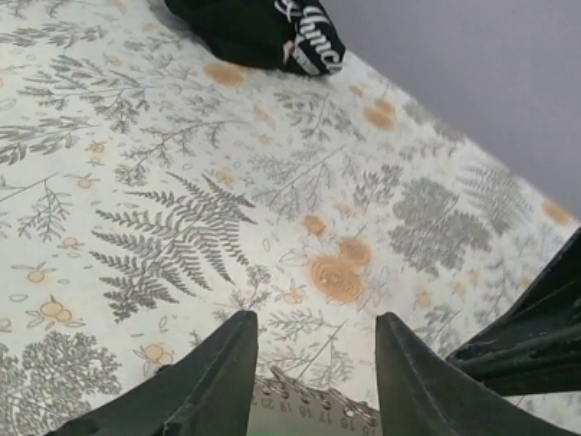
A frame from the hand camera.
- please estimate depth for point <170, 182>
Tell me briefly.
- It's 42.2 centimetres away.
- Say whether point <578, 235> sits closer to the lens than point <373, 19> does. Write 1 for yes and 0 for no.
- 1
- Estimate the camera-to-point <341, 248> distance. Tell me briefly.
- It's about 44.3 centimetres away.
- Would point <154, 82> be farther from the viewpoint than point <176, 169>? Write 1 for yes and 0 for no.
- 1
